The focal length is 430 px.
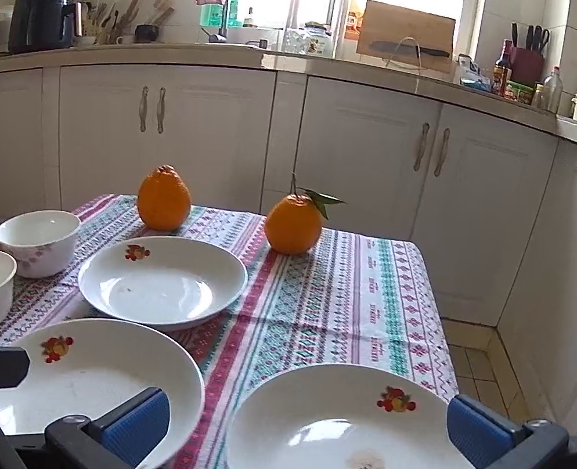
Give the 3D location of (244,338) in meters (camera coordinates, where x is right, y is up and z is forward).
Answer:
(-0.043, -0.100, 0.408)

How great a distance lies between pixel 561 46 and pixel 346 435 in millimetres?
1506

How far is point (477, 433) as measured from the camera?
9.9cm

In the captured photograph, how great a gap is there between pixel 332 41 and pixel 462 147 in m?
0.684

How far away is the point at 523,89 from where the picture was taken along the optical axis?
1.319 meters

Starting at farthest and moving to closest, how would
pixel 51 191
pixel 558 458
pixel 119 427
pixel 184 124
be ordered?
pixel 51 191 → pixel 184 124 → pixel 119 427 → pixel 558 458

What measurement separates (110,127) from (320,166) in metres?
0.688

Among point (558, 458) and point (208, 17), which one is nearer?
point (558, 458)

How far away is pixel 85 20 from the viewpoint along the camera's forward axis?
155.5 cm

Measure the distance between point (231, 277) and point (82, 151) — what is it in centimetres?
112.8

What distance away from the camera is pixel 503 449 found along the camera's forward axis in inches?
3.29

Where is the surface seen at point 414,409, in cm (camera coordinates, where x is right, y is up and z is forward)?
(10.1, -13.8, 31.4)

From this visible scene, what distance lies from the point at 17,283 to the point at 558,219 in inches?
48.04

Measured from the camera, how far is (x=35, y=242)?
487mm

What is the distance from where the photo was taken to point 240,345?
15.64 inches

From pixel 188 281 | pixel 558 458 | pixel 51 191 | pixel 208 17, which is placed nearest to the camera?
pixel 558 458

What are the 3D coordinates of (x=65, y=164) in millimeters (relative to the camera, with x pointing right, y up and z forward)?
(-777, 266, 1362)

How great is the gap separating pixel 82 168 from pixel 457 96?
1197mm

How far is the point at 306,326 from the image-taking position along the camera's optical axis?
1.439 feet

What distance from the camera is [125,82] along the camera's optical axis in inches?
48.53

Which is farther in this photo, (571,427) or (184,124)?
(184,124)

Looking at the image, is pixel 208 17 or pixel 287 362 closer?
pixel 287 362

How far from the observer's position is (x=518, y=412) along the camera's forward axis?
1.006 meters
